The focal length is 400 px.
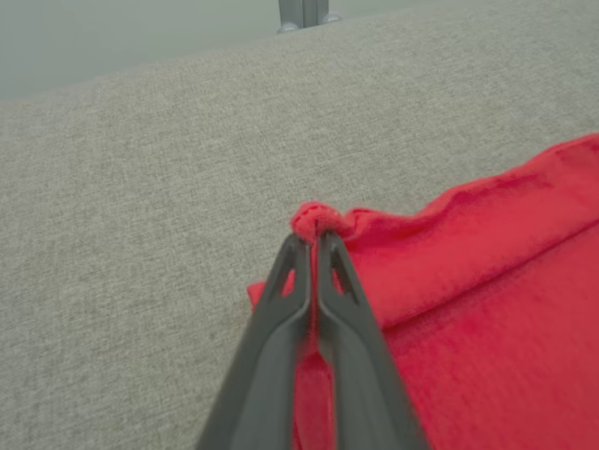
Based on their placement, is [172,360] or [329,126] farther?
[329,126]

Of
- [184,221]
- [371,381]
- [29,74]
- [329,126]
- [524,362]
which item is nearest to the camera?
[371,381]

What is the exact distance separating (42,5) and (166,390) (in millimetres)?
528

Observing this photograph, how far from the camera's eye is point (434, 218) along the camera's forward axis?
0.142m

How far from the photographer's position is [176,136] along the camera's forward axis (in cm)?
20.0

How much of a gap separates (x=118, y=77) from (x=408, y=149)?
0.640 feet

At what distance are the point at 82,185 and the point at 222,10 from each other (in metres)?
0.435

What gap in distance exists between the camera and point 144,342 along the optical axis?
0.131 meters

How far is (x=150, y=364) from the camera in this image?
126 millimetres

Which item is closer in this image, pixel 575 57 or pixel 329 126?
pixel 329 126

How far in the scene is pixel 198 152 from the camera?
7.49 inches

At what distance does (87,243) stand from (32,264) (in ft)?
0.073

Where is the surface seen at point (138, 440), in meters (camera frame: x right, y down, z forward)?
(-0.046, 0.062, 0.113)

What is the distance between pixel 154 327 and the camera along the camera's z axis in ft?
0.440

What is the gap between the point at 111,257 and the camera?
15.4 cm

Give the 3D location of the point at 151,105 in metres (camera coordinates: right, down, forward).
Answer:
(-0.084, -0.068, 0.225)

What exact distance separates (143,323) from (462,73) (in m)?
0.205

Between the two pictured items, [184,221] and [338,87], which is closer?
[184,221]

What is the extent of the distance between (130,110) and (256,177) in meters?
0.101

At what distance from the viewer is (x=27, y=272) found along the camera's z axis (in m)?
0.153

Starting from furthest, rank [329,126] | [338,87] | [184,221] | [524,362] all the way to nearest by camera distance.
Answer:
[338,87] → [329,126] → [184,221] → [524,362]

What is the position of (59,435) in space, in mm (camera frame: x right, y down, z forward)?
(-71, 62, 115)

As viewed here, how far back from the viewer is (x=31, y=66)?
0.501 meters
